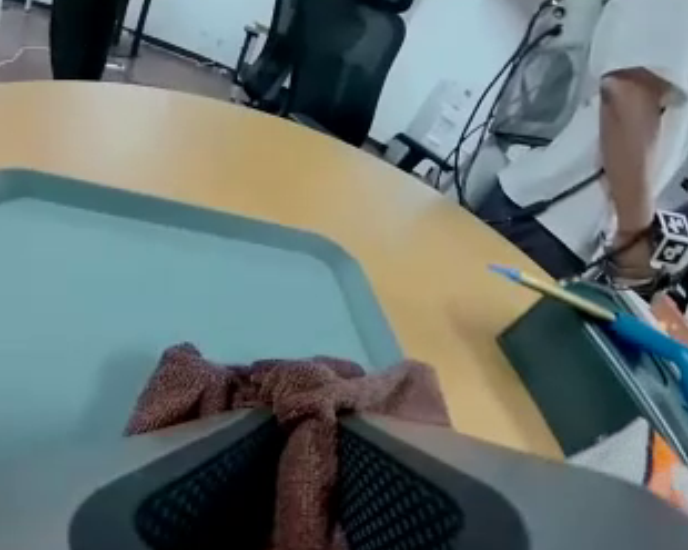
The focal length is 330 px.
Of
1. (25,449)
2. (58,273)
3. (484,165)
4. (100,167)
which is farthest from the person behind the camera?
(484,165)

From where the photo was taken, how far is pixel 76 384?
10.0cm

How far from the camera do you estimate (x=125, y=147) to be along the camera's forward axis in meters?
0.213

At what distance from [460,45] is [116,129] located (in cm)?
415.8

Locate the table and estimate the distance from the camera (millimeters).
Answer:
[460, 278], 336 millimeters

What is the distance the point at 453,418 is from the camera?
0.191m

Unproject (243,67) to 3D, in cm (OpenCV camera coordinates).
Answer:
(-60.1, -126.6, 176.1)

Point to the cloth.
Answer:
(298, 424)

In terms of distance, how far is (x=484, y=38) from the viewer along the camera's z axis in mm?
3177

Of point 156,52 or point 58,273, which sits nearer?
point 58,273

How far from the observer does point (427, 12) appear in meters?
2.964

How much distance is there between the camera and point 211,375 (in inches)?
4.54

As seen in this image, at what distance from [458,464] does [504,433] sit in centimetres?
16.7

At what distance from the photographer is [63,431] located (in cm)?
8.7

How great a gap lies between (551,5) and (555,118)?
0.910 ft

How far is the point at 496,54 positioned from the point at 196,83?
131.48 inches

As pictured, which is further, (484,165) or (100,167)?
(484,165)

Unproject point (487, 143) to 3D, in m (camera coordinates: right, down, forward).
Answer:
(0.344, -0.307, 0.734)

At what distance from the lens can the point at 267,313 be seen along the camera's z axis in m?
0.175
